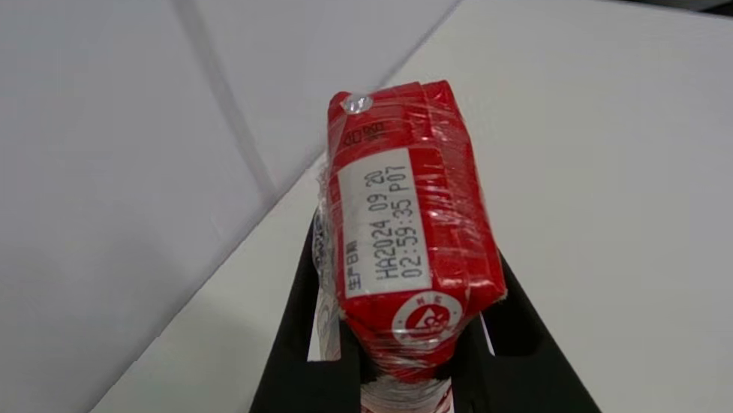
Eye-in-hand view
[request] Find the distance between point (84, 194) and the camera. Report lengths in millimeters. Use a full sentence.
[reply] The depth of point (84, 194) is 292 mm.
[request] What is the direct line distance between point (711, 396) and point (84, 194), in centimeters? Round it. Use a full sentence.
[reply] distance from point (711, 396) to point (84, 194) is roughly 40 cm
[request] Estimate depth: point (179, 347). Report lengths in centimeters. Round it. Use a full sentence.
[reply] The distance from the camera to point (179, 347) is 36 cm.
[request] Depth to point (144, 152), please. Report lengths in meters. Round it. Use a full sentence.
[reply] From the viewpoint of this photo, point (144, 152) is 0.32 m away.
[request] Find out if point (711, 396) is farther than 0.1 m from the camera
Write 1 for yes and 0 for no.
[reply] 1
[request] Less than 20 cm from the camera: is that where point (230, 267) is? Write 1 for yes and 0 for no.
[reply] 0
